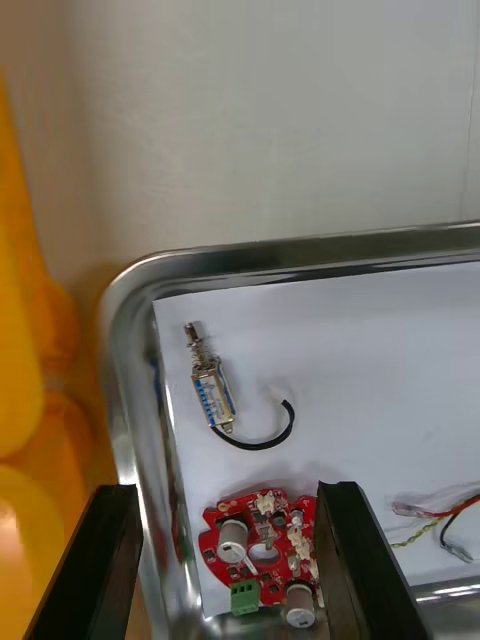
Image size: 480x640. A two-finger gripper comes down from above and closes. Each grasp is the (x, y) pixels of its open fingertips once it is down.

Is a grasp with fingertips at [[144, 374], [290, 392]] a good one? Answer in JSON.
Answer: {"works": false, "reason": "blocked"}

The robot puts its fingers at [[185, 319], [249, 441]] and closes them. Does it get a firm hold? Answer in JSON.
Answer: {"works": true}

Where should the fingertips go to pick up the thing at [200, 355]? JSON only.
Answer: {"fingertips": [[177, 393], [247, 370]]}

